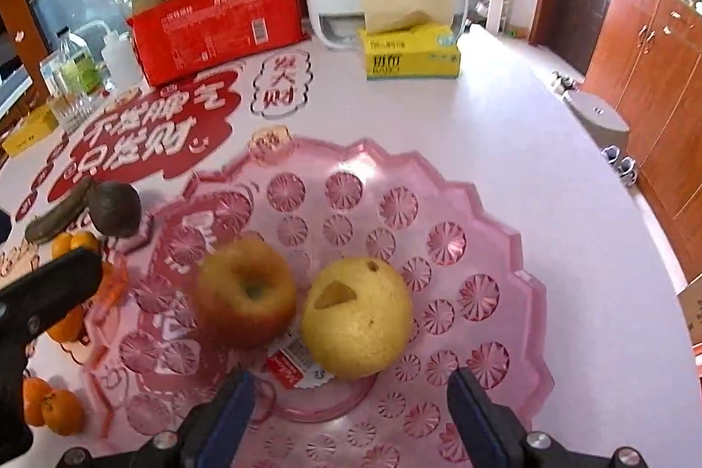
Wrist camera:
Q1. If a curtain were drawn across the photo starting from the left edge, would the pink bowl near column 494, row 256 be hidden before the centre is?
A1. no

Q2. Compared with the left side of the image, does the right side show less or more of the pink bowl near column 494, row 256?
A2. more

